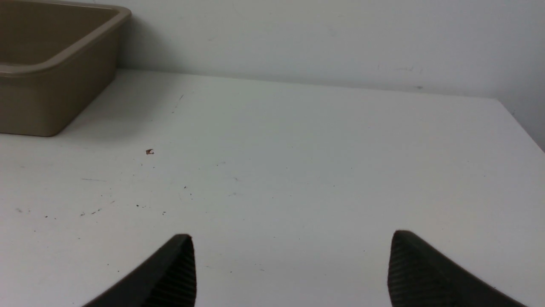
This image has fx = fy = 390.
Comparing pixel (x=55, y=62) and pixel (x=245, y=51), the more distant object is pixel (x=245, y=51).
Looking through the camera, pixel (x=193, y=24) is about fifty-five centimetres away.
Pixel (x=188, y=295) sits eleven centimetres from the camera.
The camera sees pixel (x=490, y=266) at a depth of thirty-one centimetres.
